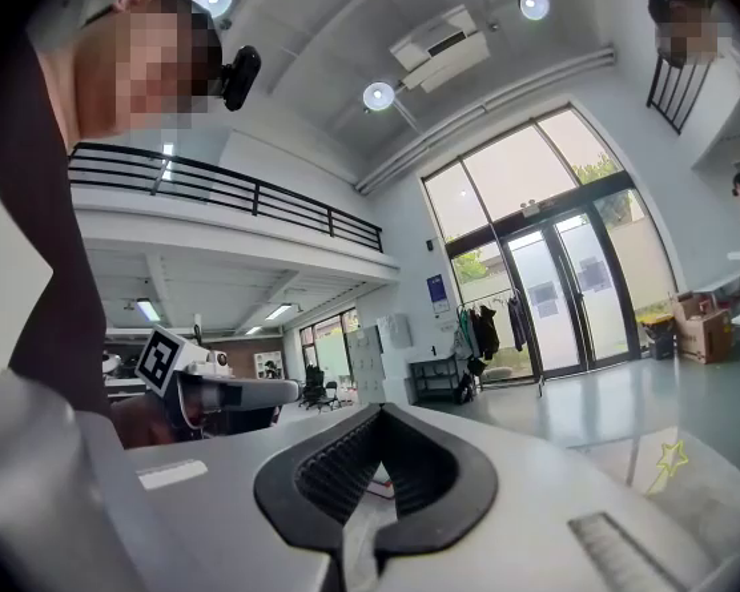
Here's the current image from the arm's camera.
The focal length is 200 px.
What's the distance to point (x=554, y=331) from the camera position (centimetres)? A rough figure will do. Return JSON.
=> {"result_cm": 229}
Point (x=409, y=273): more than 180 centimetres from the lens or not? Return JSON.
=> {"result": true}
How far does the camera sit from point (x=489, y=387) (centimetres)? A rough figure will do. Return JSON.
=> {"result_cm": 283}
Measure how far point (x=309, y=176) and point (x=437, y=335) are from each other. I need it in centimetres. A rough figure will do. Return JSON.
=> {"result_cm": 380}
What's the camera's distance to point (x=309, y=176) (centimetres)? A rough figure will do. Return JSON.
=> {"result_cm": 349}
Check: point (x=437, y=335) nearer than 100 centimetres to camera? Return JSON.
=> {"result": false}
